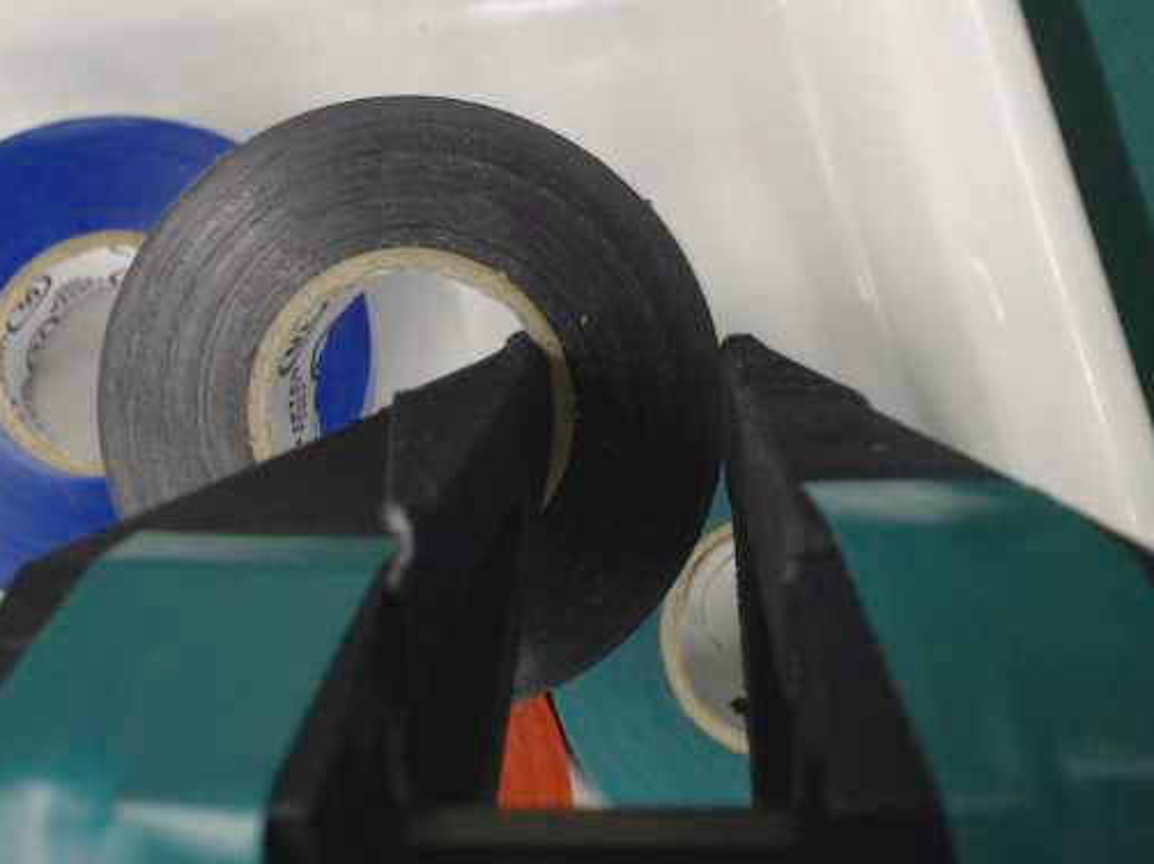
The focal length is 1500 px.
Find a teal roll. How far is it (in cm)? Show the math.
Position in the image: (644, 754)
Opposite edges: (581, 771), (687, 715)
Span in the image = √((687 - 581)² + (771 - 715)²) = 120 px
True span ≈ 1.8 cm
Distance from the camera = focal length · true span / span in the image = 1500 · 1.8 / 120 = 22.5 cm
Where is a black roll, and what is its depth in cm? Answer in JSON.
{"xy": [477, 184], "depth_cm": 15.4}
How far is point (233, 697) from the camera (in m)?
0.08
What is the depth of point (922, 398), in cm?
26.2
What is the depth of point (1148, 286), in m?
0.28
